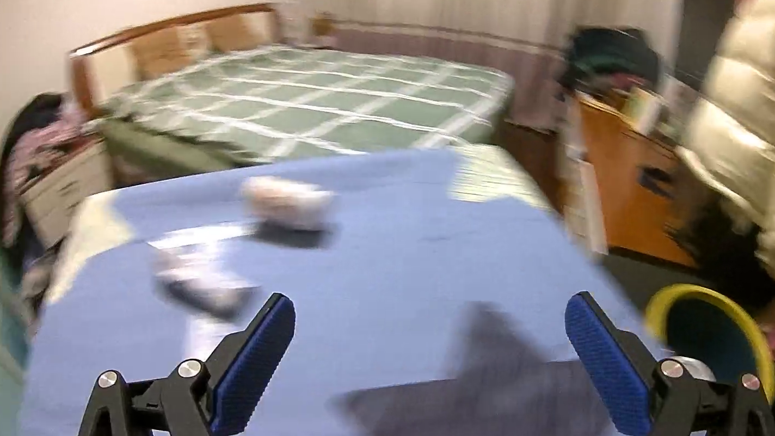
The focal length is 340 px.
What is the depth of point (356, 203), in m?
0.364
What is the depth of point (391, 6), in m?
2.720
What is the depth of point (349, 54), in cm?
227.1
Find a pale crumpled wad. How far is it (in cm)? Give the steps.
Location: (288, 207)
Opposite edges: (280, 227), (290, 179)
Span in the image = sqrt((290 - 280)^2 + (227 - 179)^2) = 49 px
Real span ≈ 4.8 cm
Distance = focal length * real span / span in the image = 340 * 4.8 / 49 = 33.3 cm
